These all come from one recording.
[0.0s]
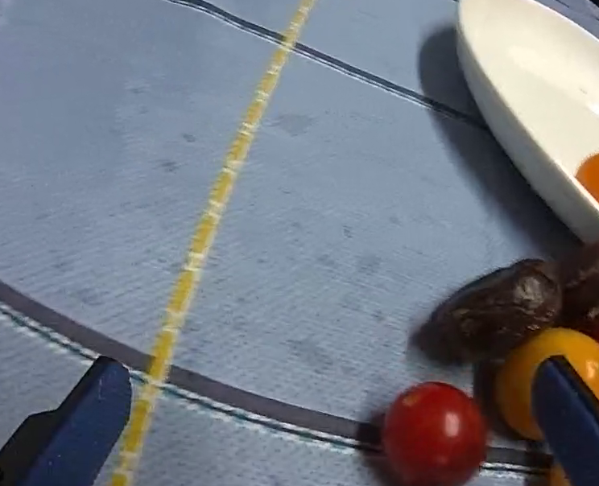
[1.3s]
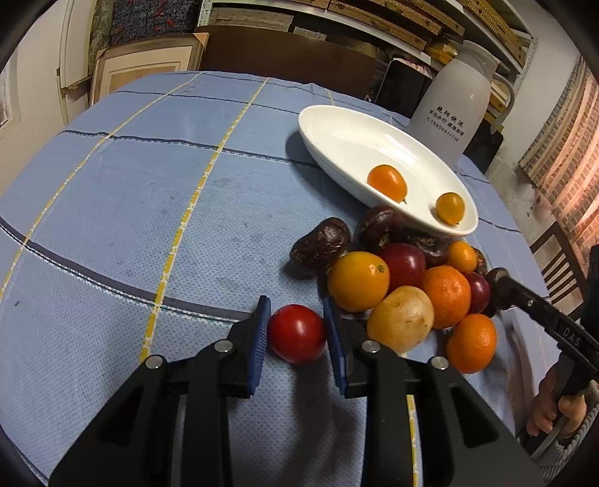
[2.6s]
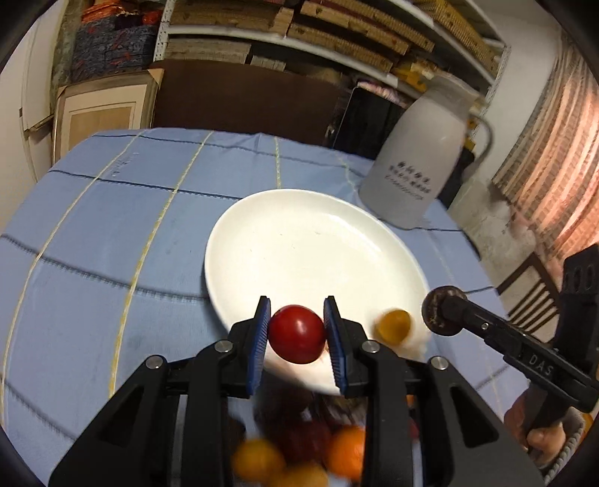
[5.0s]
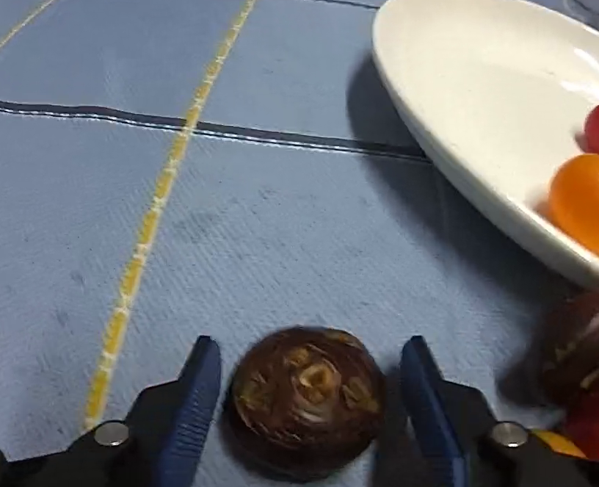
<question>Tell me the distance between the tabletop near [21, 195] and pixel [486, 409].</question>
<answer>17.7 cm.</answer>
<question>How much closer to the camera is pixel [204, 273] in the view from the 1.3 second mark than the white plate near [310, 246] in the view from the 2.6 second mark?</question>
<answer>15.5 cm.</answer>
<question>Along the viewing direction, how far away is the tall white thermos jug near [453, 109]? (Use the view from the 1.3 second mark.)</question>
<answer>30.6 cm.</answer>
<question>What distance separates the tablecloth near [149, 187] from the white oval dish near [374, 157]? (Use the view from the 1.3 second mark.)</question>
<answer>27.5 cm.</answer>
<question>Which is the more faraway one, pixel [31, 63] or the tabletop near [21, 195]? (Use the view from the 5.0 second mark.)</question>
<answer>Pixel [31, 63].</answer>
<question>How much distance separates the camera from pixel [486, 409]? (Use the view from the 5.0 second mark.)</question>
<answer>8.7 cm.</answer>
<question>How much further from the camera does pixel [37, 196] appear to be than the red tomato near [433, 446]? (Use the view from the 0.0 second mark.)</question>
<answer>2.6 cm.</answer>
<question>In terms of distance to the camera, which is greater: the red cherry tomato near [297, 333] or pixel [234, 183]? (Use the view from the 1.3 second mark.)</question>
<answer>Pixel [234, 183].</answer>
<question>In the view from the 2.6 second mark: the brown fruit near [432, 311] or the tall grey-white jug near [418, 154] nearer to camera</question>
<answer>The brown fruit.</answer>
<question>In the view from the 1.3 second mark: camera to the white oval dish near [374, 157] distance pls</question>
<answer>28.9 cm.</answer>
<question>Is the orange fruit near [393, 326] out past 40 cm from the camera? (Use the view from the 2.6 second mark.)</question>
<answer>No.</answer>
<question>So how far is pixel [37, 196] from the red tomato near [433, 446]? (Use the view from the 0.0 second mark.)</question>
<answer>13.5 cm.</answer>
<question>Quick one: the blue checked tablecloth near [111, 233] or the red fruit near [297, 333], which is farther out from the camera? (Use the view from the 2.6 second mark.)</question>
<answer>The blue checked tablecloth.</answer>
